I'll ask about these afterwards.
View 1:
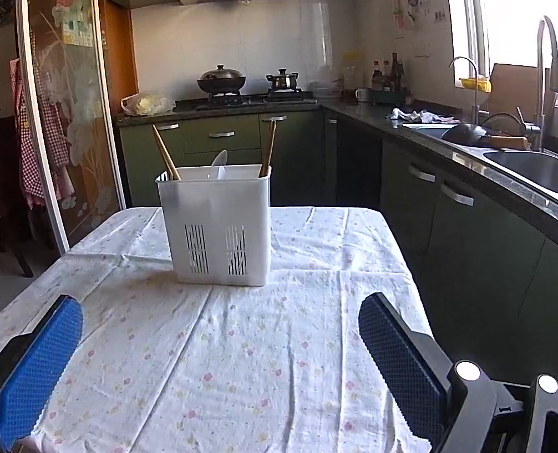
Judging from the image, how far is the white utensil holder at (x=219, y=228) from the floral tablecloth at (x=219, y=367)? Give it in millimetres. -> About 174 millimetres.
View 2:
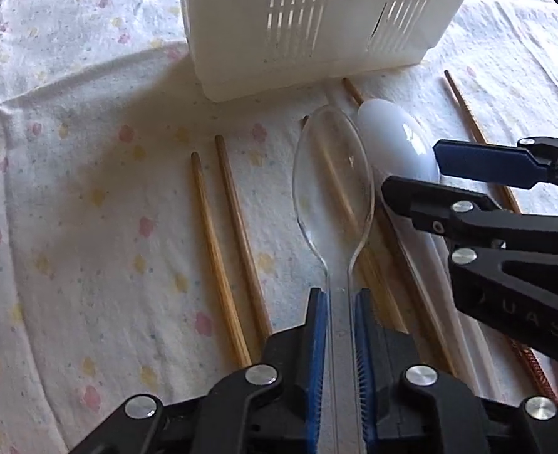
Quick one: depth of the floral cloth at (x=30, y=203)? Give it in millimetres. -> That's 162 millimetres.
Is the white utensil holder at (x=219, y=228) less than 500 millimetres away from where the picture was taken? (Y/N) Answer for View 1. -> Y
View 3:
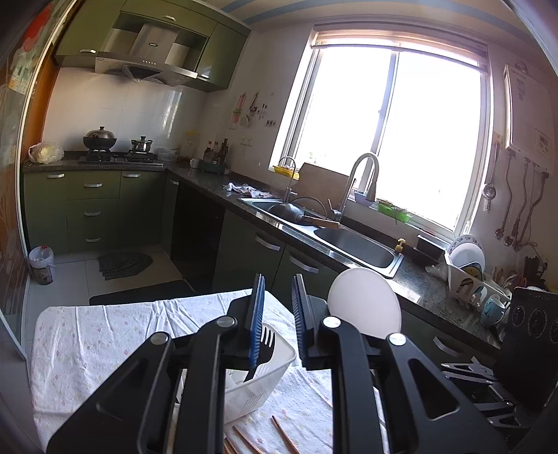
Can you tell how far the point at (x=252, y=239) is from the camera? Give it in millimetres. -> About 938 millimetres.
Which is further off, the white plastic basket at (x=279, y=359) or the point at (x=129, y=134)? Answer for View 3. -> The point at (x=129, y=134) is the farther one.
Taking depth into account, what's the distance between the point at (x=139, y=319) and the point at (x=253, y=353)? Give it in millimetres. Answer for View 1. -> roughly 156 millimetres
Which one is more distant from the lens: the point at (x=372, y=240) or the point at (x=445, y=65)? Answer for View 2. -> The point at (x=445, y=65), it's more distant.
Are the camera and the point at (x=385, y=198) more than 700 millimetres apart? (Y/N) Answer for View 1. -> Y
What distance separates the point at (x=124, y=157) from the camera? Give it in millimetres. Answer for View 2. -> Somewhere near 173 millimetres.
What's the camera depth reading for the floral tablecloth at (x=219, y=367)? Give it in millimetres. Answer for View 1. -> Estimated at 336 millimetres.
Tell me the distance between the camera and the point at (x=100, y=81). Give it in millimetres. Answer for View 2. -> Around 186 millimetres.
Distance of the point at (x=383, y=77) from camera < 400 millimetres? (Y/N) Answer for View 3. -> N
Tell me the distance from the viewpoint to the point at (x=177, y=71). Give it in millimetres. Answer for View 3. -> Its depth is about 1249 millimetres.
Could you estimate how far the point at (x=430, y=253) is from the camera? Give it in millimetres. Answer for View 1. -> Around 920 millimetres.
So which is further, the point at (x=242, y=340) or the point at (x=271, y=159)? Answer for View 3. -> I'd go with the point at (x=271, y=159).
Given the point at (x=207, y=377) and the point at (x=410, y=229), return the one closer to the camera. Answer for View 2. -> It's the point at (x=207, y=377).
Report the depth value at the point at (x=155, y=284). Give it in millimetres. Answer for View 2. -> It's about 156 millimetres away.
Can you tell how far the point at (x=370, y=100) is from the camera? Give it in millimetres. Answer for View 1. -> Roughly 2010 millimetres.
